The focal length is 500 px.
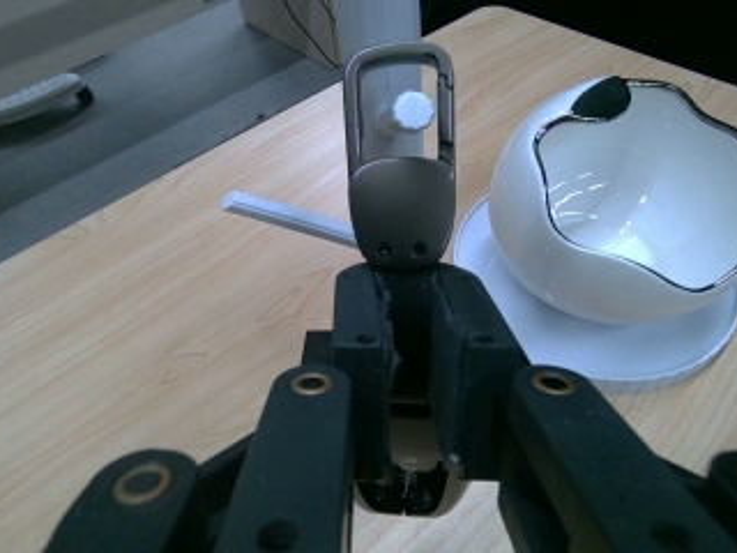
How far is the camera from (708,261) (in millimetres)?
266

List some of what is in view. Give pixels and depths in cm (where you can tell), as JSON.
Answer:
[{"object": "bronze metal clip", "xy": [399, 173], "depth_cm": 10.7}, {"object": "white peg", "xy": [406, 111]}]

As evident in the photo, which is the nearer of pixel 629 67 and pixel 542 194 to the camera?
pixel 542 194

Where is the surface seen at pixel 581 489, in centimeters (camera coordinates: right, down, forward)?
(2.2, 2.2, 5.3)

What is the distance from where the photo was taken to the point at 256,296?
33.9 cm

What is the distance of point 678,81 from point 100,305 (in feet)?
1.69

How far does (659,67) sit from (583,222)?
0.843ft

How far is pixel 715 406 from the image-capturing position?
10.54 inches

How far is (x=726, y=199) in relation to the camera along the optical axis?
0.890 ft

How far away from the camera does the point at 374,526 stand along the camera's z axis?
0.798ft

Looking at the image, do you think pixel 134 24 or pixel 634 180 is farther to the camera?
pixel 134 24

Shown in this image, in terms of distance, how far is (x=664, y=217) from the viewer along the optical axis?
30.4 centimetres

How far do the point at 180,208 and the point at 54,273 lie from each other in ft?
0.35

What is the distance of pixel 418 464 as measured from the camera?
0.346 ft

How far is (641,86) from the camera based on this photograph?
27.3cm

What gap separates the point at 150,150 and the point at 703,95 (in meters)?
1.49

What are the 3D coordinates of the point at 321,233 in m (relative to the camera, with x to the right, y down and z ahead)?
(-0.016, -0.014, 0.168)

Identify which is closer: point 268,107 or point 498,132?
point 498,132
